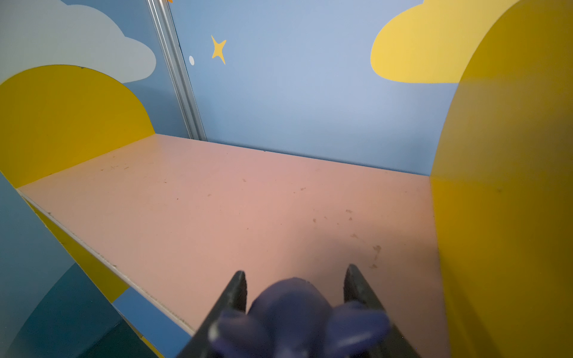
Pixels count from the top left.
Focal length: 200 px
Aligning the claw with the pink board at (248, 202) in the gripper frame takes 2 inches to the left and 1 inch down.
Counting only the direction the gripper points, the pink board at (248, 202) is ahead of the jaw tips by 4 inches.
